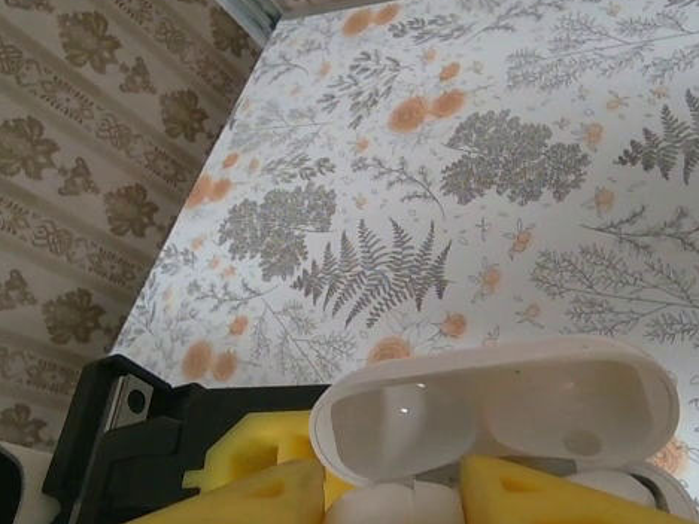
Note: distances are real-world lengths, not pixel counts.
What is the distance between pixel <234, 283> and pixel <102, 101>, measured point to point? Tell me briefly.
The Euclidean distance from pixel <234, 283> to pixel <102, 101> measures 11.4 in.
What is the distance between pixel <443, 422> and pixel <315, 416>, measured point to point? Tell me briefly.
The Euclidean distance from pixel <443, 422> to pixel <315, 416> measures 0.9 in.
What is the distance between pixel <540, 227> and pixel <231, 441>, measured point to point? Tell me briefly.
The Euclidean distance from pixel <540, 227> to pixel <231, 441> measures 13.3 in.
